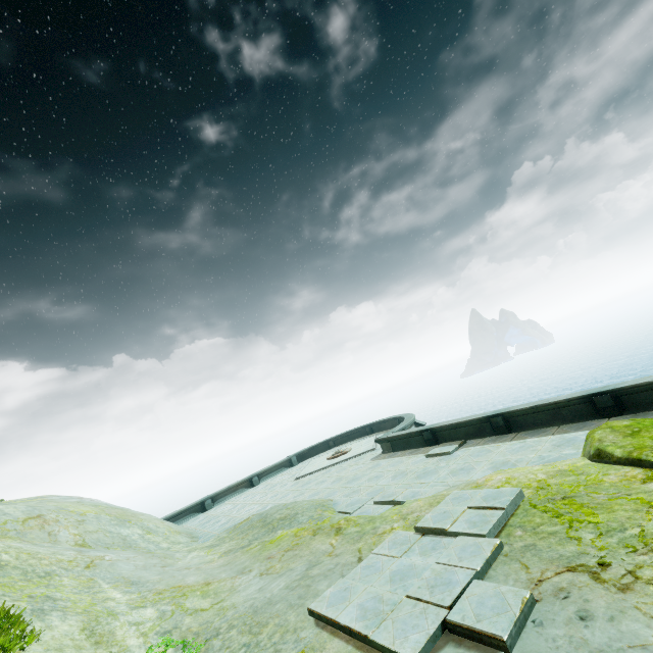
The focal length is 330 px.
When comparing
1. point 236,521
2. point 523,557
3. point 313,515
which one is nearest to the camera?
point 523,557

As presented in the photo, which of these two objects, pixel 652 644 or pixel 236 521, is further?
pixel 236 521

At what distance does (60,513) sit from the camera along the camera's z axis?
13.9m

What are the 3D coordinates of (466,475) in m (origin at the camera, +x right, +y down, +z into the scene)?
(4.50, 4.80, 10.48)

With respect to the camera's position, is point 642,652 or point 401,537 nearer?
point 642,652

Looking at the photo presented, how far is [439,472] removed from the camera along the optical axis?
38.7ft

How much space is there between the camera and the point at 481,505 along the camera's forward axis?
6.34 meters

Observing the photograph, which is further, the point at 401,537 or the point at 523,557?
the point at 401,537

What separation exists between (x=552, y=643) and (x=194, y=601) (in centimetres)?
701

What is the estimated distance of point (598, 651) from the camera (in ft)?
10.4

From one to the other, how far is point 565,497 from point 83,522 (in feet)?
57.6

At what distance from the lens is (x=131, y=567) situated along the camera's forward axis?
30.2ft

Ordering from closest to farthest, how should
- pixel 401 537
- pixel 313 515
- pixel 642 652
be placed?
pixel 642 652 → pixel 401 537 → pixel 313 515

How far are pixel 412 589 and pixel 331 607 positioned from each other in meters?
1.38

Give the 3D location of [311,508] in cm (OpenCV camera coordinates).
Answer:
(-54, 666, 1194)

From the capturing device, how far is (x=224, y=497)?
940 inches

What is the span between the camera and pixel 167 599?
7.31 metres

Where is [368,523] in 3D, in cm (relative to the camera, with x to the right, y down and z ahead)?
(107, 500, 827)

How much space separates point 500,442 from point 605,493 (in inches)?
289

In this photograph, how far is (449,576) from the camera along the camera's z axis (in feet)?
15.8

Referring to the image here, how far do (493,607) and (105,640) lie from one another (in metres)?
6.78

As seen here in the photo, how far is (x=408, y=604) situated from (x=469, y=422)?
35.9 ft

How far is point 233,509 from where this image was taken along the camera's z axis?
19.8 metres
